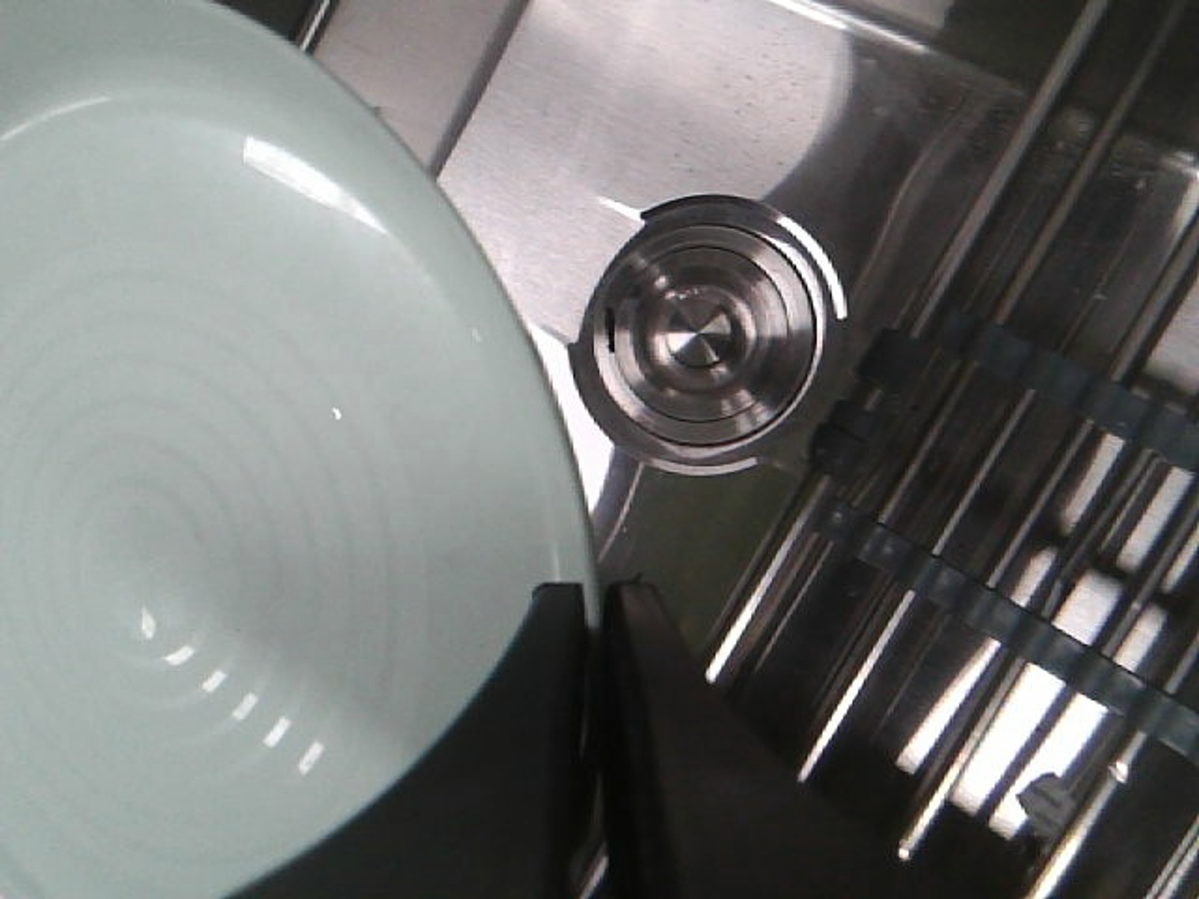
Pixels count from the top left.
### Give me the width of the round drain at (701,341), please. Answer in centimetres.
11.3 cm

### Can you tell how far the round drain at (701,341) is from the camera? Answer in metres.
0.438 m

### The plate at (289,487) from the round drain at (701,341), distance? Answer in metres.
0.312 m

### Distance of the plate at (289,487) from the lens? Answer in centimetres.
14.5 cm

